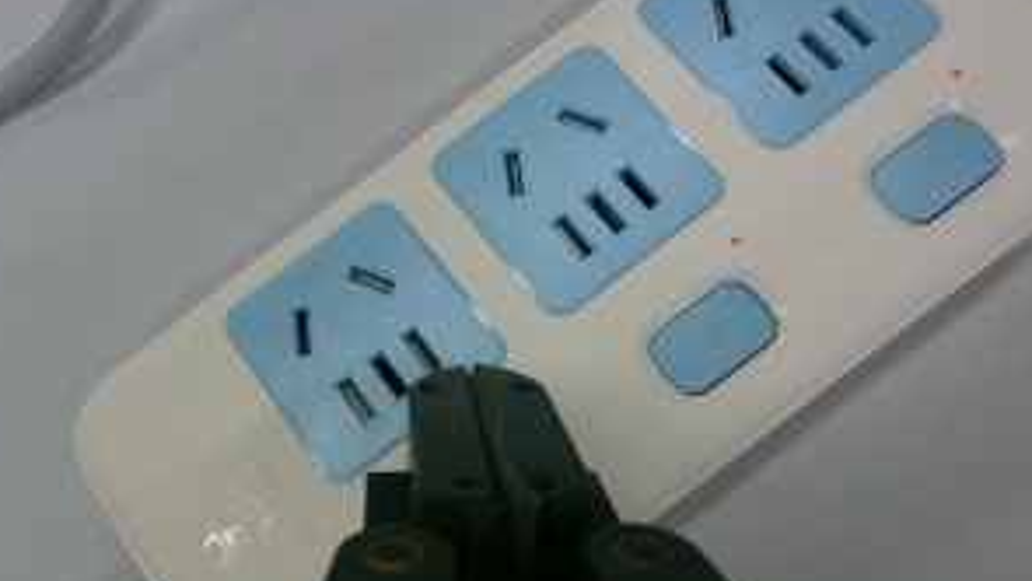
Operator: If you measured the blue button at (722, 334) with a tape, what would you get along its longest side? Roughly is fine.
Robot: 2 cm.
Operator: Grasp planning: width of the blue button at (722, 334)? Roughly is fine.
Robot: 1 cm.
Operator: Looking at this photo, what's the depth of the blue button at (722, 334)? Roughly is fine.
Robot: 11 cm.
